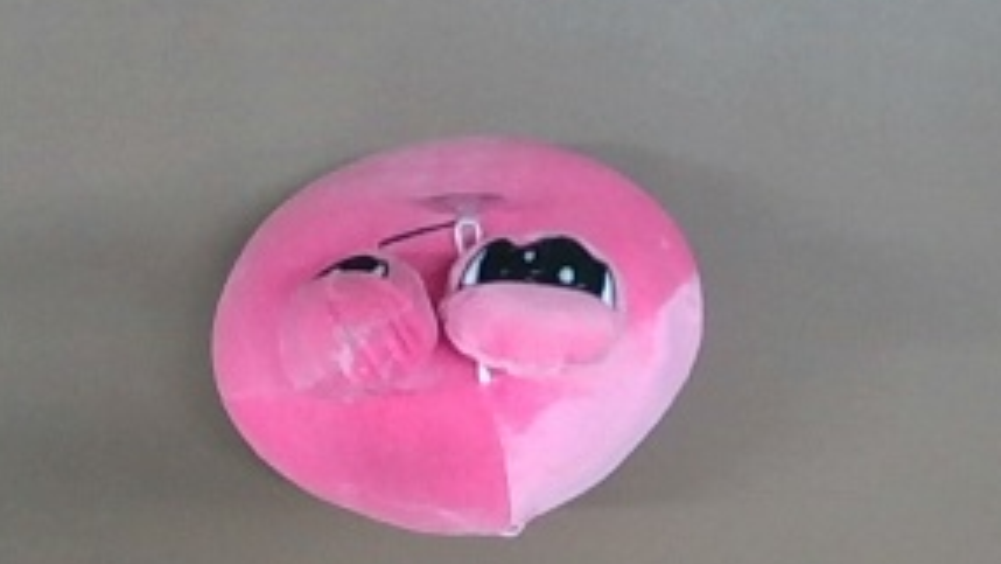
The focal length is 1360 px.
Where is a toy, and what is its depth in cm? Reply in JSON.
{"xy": [456, 334], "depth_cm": 42.2}
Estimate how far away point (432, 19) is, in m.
0.575
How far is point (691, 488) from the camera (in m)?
0.607
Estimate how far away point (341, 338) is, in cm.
43.5
